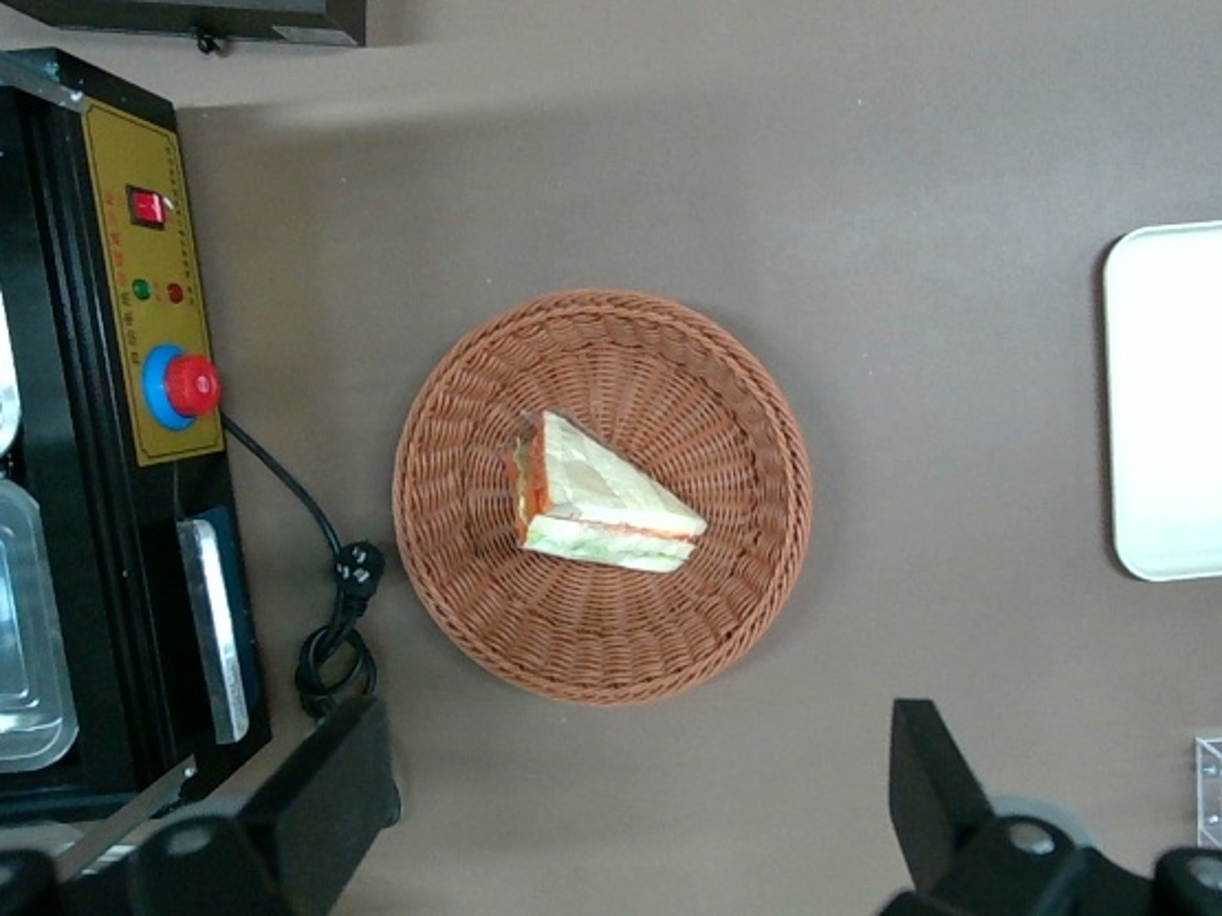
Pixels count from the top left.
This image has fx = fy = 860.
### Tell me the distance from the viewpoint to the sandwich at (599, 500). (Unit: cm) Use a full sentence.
Looking through the camera, the sandwich at (599, 500) is about 54.8 cm away.

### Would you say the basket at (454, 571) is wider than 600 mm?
no

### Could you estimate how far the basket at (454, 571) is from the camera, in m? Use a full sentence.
Relative to the camera, the basket at (454, 571) sits at a depth of 0.622 m.

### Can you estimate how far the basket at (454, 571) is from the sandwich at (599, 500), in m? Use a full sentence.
The direct distance between the sandwich at (599, 500) and the basket at (454, 571) works out to 0.149 m.

